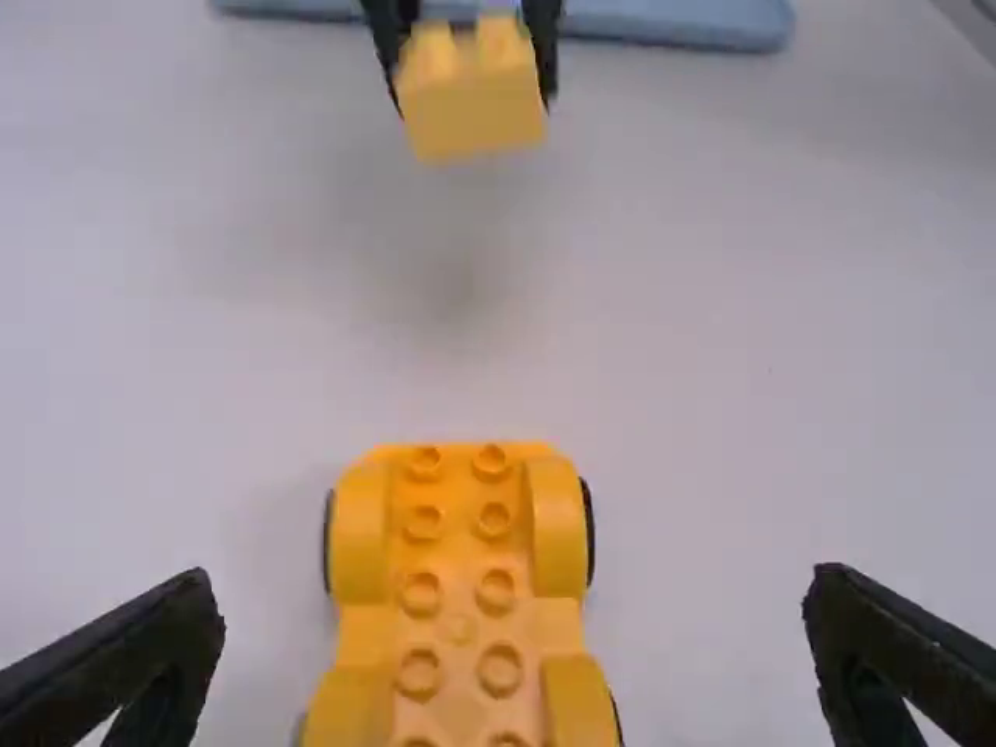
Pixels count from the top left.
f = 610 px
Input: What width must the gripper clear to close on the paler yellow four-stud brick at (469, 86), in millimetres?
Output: I'd say 32 millimetres.
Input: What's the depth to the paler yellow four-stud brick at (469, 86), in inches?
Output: Maybe 5.4 inches.
